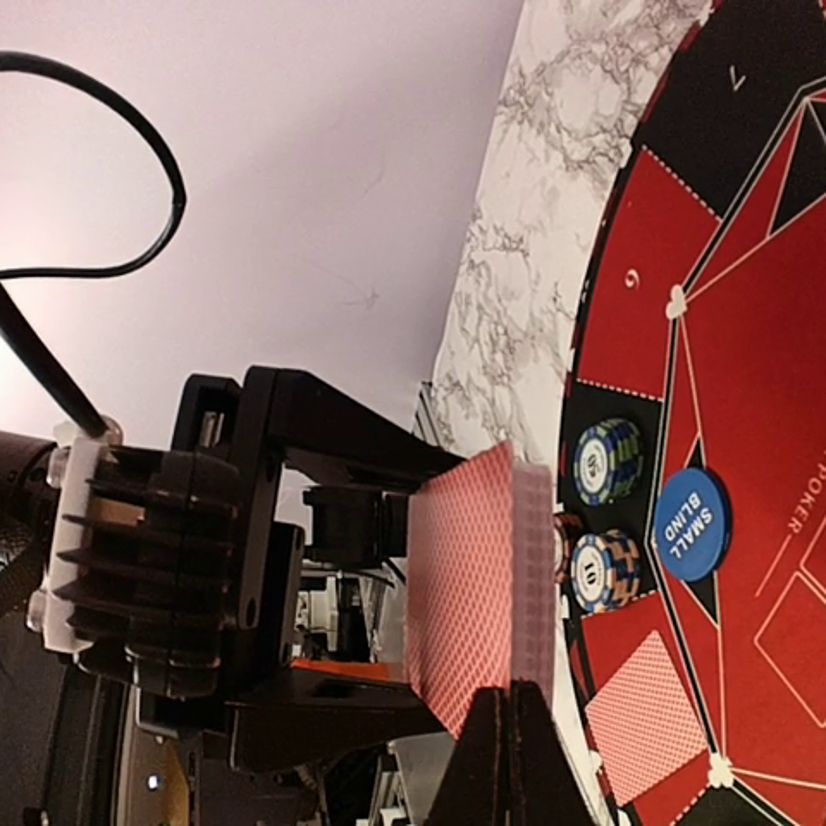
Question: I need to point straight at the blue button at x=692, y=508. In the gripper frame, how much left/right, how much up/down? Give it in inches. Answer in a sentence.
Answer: It's 3.2 inches right and 2.2 inches down in the gripper's frame.

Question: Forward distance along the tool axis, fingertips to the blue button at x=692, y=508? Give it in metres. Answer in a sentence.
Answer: Ignoring sideways offset, the blue button at x=692, y=508 is ahead of the fingertips along the tool axis by 0.135 metres.

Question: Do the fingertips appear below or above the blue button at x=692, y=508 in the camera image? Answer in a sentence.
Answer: The fingertips appear below the blue button at x=692, y=508 in the camera image.

